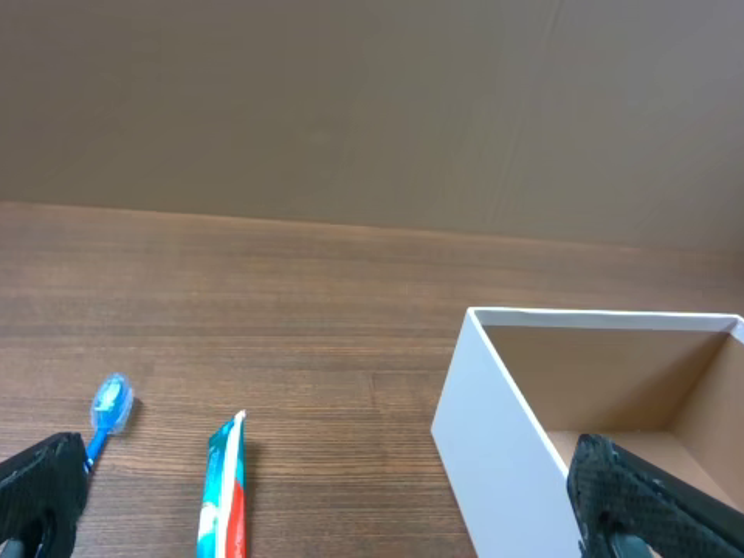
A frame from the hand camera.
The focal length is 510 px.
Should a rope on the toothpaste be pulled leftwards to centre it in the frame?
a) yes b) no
b
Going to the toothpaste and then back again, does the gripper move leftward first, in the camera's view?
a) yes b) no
a
